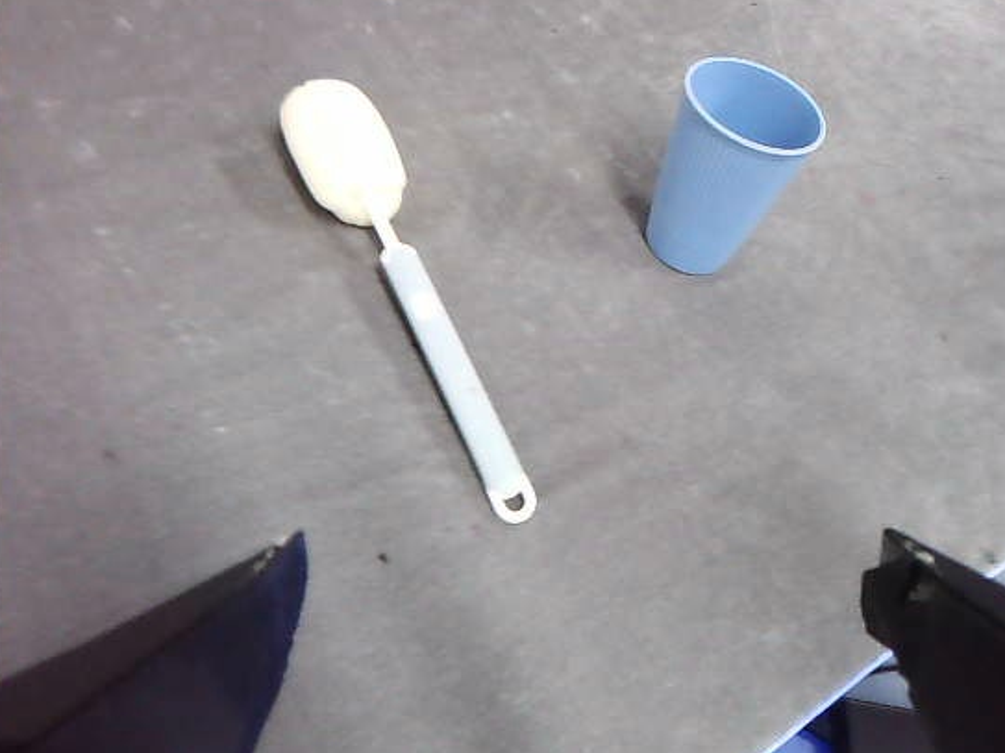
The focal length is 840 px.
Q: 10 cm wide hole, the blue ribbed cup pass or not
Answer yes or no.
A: Yes.
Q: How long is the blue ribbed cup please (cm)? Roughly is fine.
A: 12 cm.
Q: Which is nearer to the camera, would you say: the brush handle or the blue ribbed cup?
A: The brush handle.
